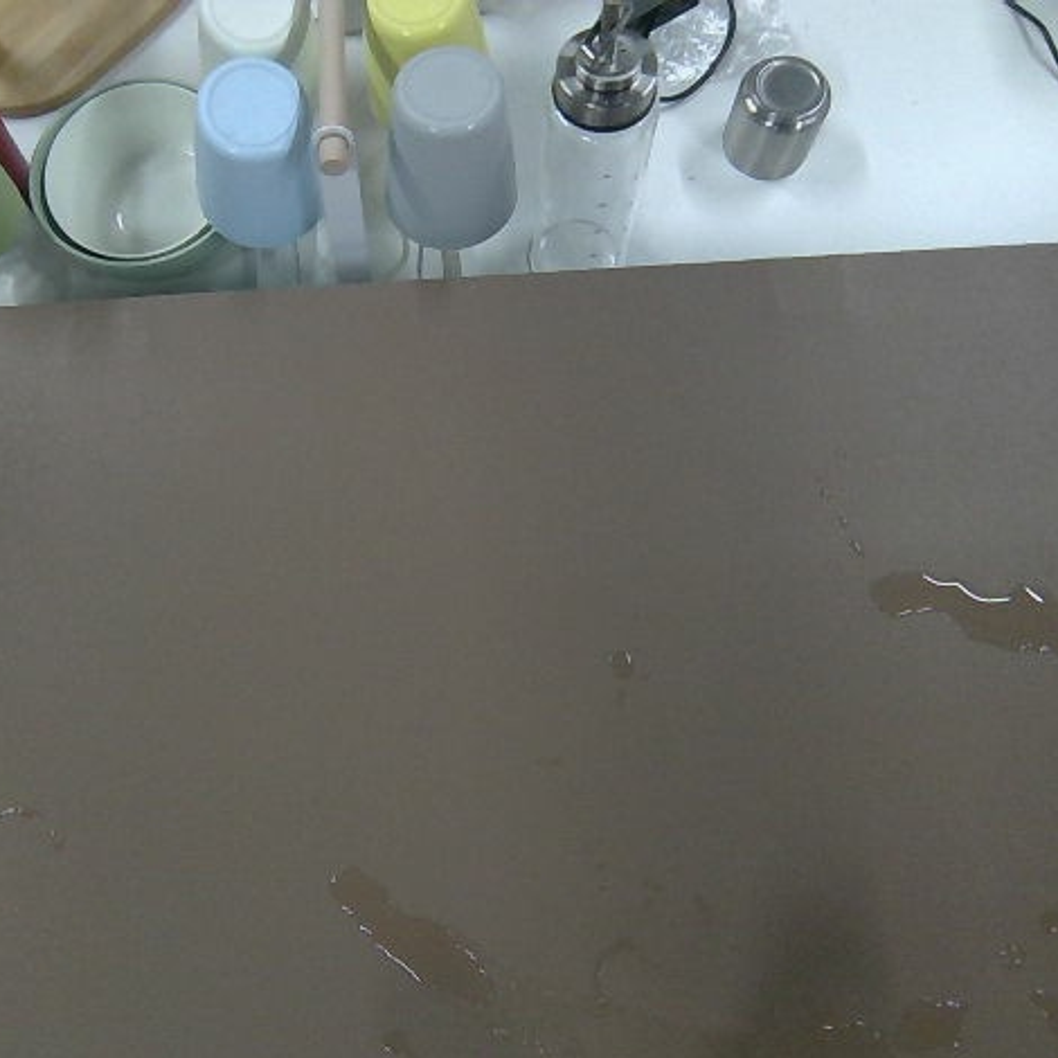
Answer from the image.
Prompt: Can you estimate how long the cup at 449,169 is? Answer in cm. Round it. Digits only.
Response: 10

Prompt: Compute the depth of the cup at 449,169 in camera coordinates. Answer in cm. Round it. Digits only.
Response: 53

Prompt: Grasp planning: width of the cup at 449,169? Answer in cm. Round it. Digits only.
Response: 6

